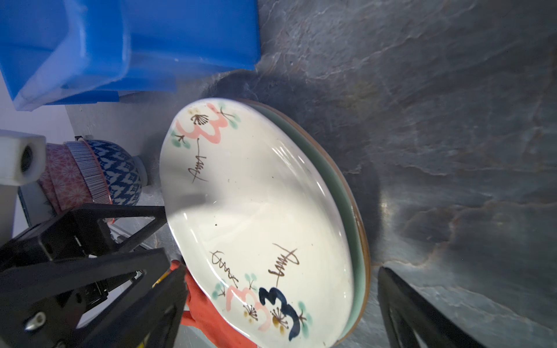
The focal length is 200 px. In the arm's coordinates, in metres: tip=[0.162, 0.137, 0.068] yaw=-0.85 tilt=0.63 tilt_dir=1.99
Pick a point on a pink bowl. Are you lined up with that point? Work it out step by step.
Pink bowl: at (65, 180)
Spot straight below the gripper: (313, 237)
Offset right in the image ≈ -0.269 m
Offset up in the image ≈ 0.001 m
Image right, in the arm's axes = (cos(yaw), sin(yaw)) = (cos(-0.85), sin(-0.85)) = (0.660, -0.751)
Image up, in the arm's axes = (-sin(yaw), cos(yaw)) = (0.751, 0.660)
Move = offset right · image right + offset up · image up = -0.269 · (0.660, -0.751) + 0.001 · (0.751, 0.660) = (-0.177, 0.203) m
Target = tip + move = (0.162, 0.137) + (-0.177, 0.203) = (-0.015, 0.340) m
Length of the move = √((-0.177)² + 0.203²) = 0.269 m
Lined up (within 0.02 m)? 0.269 ≥ 0.02, so no
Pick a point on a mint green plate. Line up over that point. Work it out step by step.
Mint green plate: at (338, 193)
Spot straight below the gripper: (313, 237)
Offset right in the image ≈ 0.015 m
Offset up in the image ≈ 0.034 m
Image right, in the arm's axes = (cos(yaw), sin(yaw)) = (cos(-0.85), sin(-0.85)) = (0.660, -0.751)
Image up, in the arm's axes = (-sin(yaw), cos(yaw)) = (0.751, 0.660)
Move = offset right · image right + offset up · image up = 0.015 · (0.660, -0.751) + 0.034 · (0.751, 0.660) = (0.035, 0.011) m
Target = tip + move = (0.162, 0.137) + (0.035, 0.011) = (0.197, 0.148) m
Length of the move = √(0.035² + 0.011²) = 0.037 m
Lined up before the move (within 0.02 m)? 0.037 ≥ 0.02, so no
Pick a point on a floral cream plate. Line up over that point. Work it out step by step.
Floral cream plate: at (256, 210)
Spot straight below the gripper: (313, 237)
Offset right in the image ≈ -0.054 m
Offset up in the image ≈ -0.001 m
Image right, in the arm's axes = (cos(yaw), sin(yaw)) = (cos(-0.85), sin(-0.85)) = (0.660, -0.751)
Image up, in the arm's axes = (-sin(yaw), cos(yaw)) = (0.751, 0.660)
Move = offset right · image right + offset up · image up = -0.054 · (0.660, -0.751) + (-0.001) · (0.751, 0.660) = (-0.036, 0.040) m
Target = tip + move = (0.162, 0.137) + (-0.036, 0.040) = (0.126, 0.177) m
Length of the move = √((-0.036)² + 0.040²) = 0.054 m
Lined up before the move (within 0.02 m)? 0.054 ≥ 0.02, so no
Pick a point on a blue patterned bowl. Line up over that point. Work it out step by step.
Blue patterned bowl: at (121, 174)
Spot straight below the gripper: (313, 237)
Offset right in the image ≈ -0.267 m
Offset up in the image ≈ -0.005 m (measured parallel to the ground, though from here the point appears above the landing spot)
Image right, in the arm's axes = (cos(yaw), sin(yaw)) = (cos(-0.85), sin(-0.85)) = (0.660, -0.751)
Image up, in the arm's axes = (-sin(yaw), cos(yaw)) = (0.751, 0.660)
Move = offset right · image right + offset up · image up = -0.267 · (0.660, -0.751) + (-0.005) · (0.751, 0.660) = (-0.180, 0.197) m
Target = tip + move = (0.162, 0.137) + (-0.180, 0.197) = (-0.018, 0.334) m
Length of the move = √((-0.180)² + 0.197²) = 0.267 m
Lined up before the move (within 0.02 m)? 0.267 ≥ 0.02, so no
